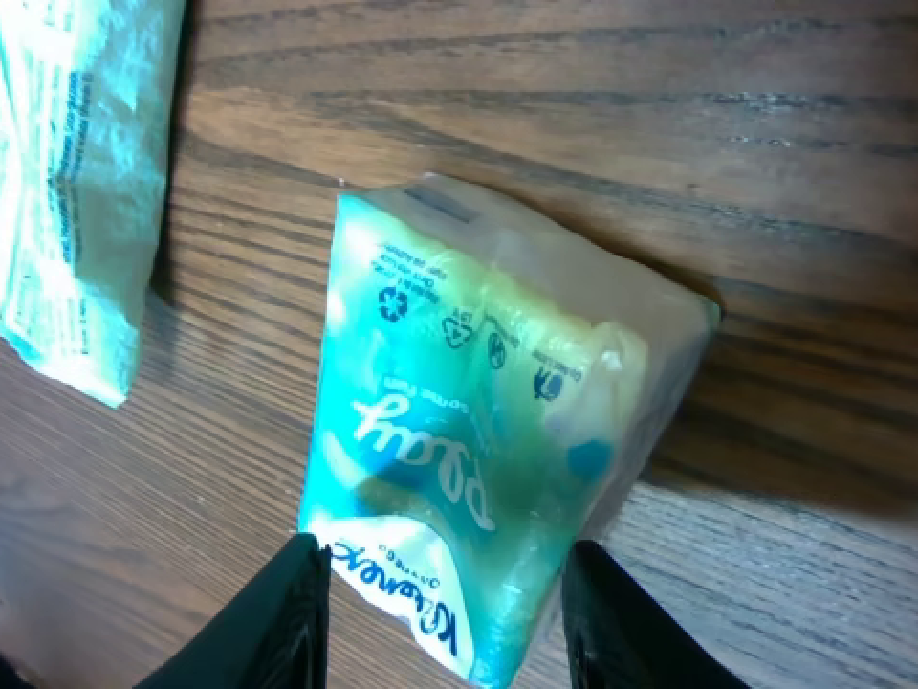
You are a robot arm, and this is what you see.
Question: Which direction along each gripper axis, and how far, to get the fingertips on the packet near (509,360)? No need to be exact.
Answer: 1 centimeter right, 4 centimeters up, 0 centimeters back.

